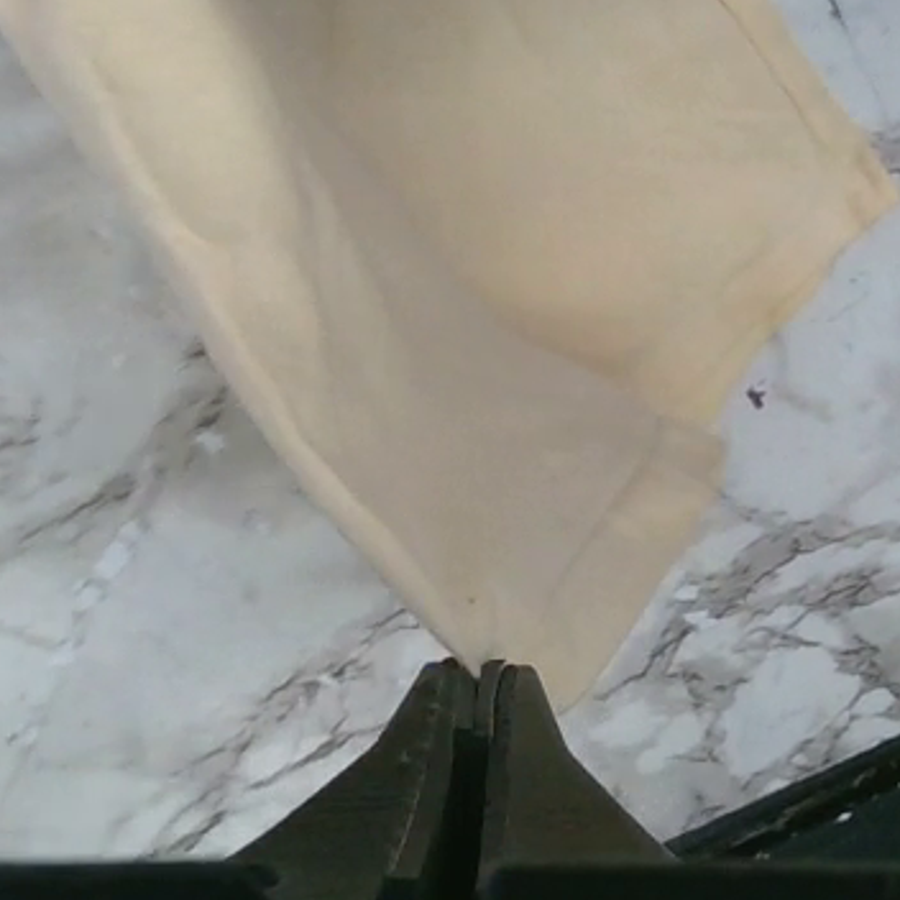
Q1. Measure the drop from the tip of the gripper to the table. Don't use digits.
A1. fifteen centimetres

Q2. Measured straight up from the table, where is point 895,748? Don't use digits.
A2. zero centimetres

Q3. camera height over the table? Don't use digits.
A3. twenty-nine centimetres

